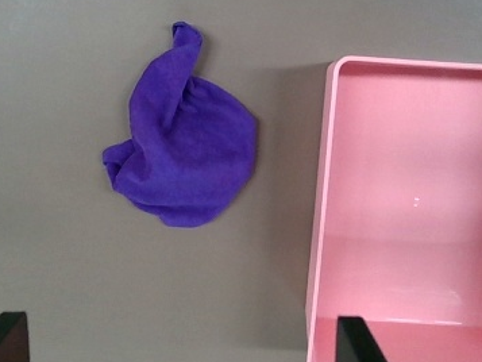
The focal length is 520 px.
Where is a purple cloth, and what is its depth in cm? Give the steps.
Pixel: (186, 161)
Edge pixels: (132, 96), (251, 172)
Apparent span = sqrt((251 - 132)^2 + (172 - 96)^2) = 141 px
Real span ≈ 15.3 cm
Depth = focal length * real span / apparent span = 520 * 15.3 / 141 = 56.4 cm
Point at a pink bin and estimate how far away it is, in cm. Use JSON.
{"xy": [457, 164], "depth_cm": 57.7}
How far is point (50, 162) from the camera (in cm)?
60.0
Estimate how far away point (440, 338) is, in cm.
58.7
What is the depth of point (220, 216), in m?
0.605
